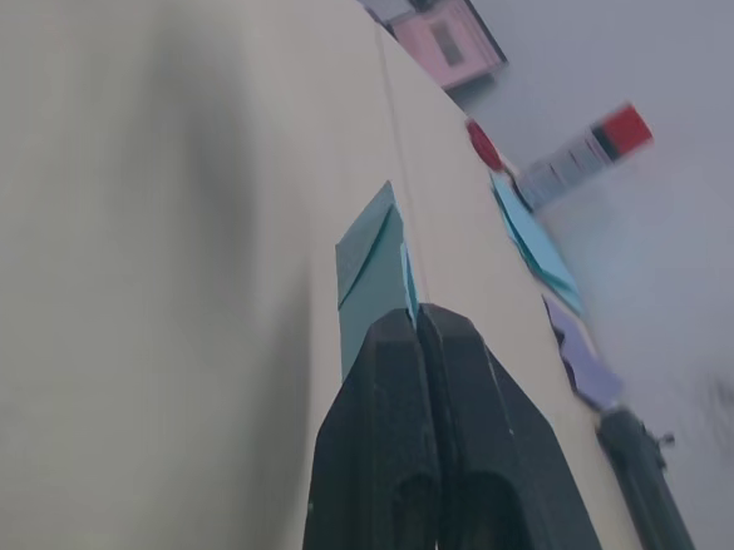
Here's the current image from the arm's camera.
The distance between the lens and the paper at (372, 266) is 139 mm.
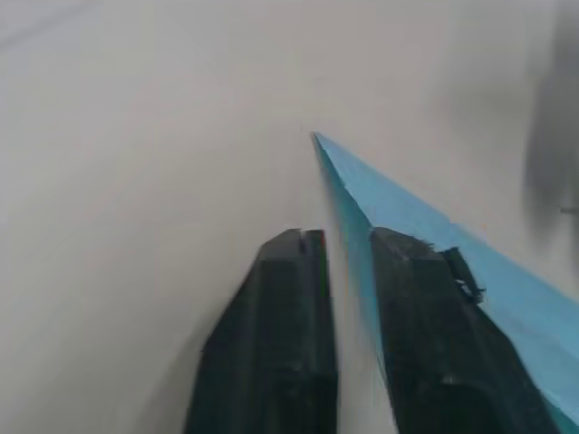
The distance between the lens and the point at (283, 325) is 65 mm.
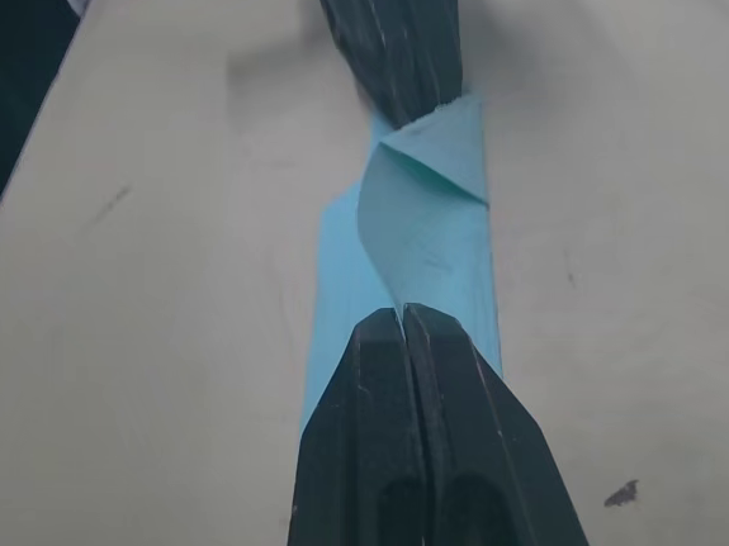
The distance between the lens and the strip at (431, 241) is 123 mm.
